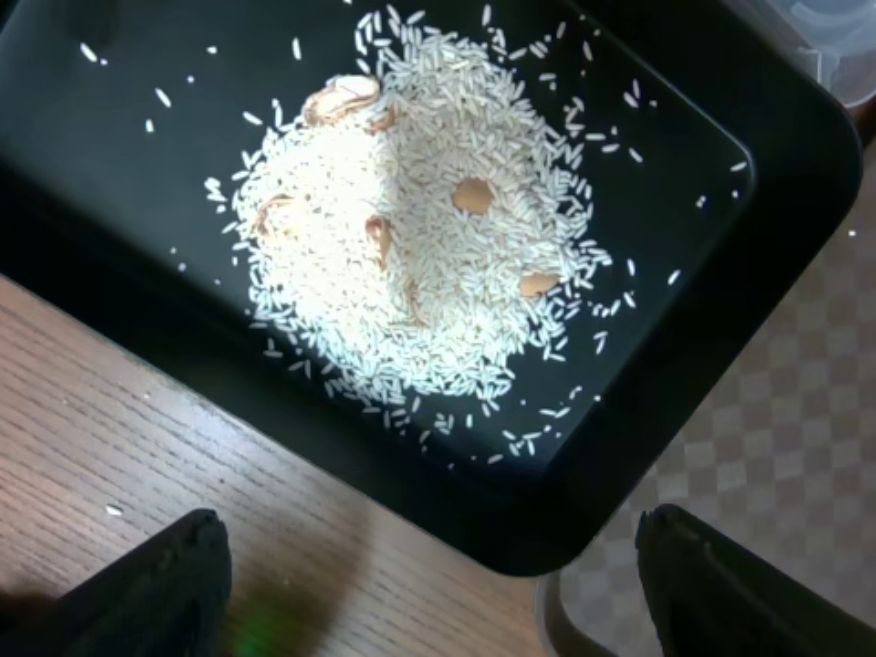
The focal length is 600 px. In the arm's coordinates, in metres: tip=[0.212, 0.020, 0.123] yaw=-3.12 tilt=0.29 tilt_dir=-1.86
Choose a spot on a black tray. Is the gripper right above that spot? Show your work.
Black tray: pixel (62, 152)
Spot straight below the gripper: (395, 357)
Offset right in the picture ≈ -0.115 m
Offset up in the picture ≈ 0.073 m
Picture right, in the arm's axes = (cos(yaw), sin(yaw)) = (cos(-3.12), sin(-3.12)) = (-1.000, -0.022)
Picture up, in the arm's axes = (-sin(yaw), cos(yaw)) = (0.022, -1.000)
Move = offset right · picture right + offset up · picture up = -0.115 · (-1.000, -0.022) + 0.073 · (0.022, -1.000) = (0.117, -0.070) m
New position = tip + move = (0.212, 0.020) + (0.117, -0.070) = (0.329, -0.050) m
Distance to move = √(0.117² + (-0.070)²) = 0.136 m
Lined up (within 0.02 m)? 0.136 ≥ 0.02, so no
